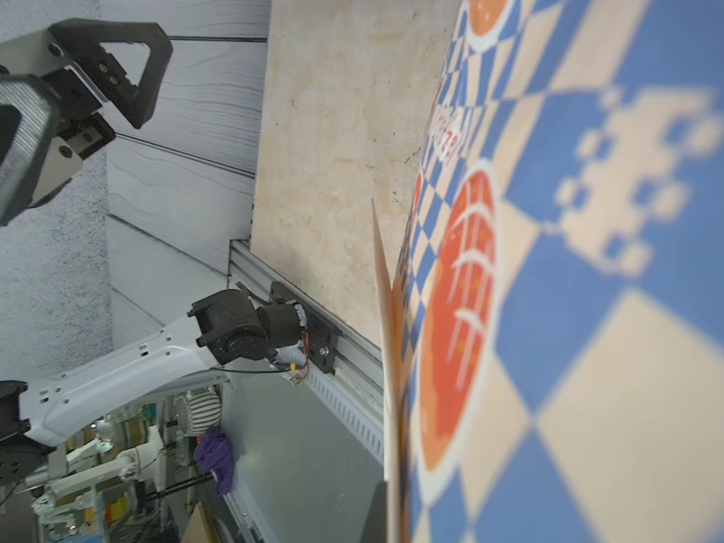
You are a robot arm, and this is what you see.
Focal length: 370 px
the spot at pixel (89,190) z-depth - 25.3 inches
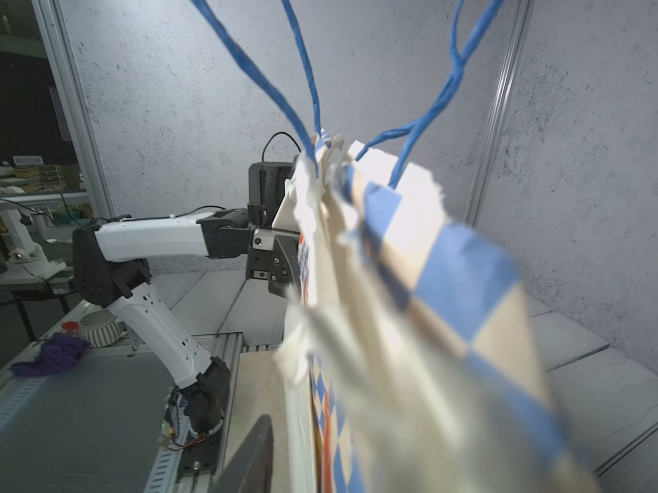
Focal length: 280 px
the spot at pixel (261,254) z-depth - 12.6 inches
